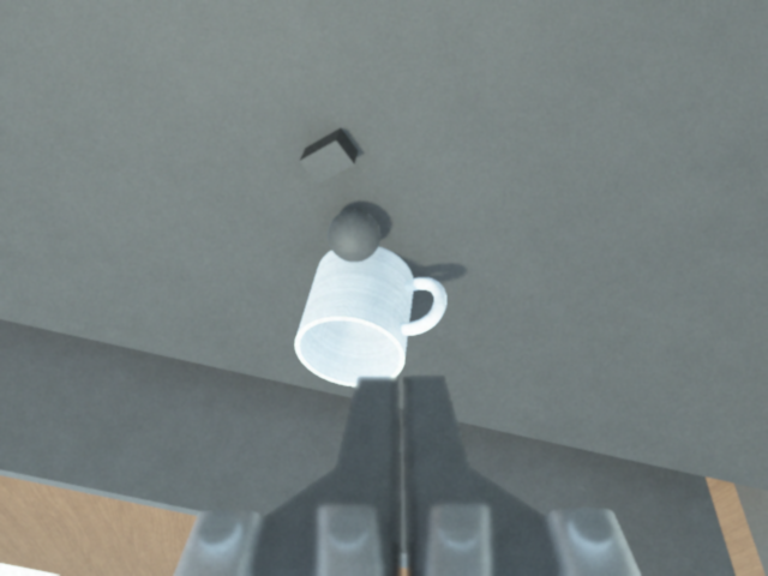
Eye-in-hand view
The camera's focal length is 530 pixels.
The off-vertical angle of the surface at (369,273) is 0°.
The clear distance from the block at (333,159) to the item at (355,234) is 3.2 centimeters.
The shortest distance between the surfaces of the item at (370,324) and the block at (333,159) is 7.6 centimeters.
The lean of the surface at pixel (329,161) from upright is 90°.
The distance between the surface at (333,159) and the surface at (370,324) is 12.6 centimeters.
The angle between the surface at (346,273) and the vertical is 0°.
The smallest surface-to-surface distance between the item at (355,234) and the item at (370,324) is 0.5 centimeters.
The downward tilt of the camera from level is 44°.
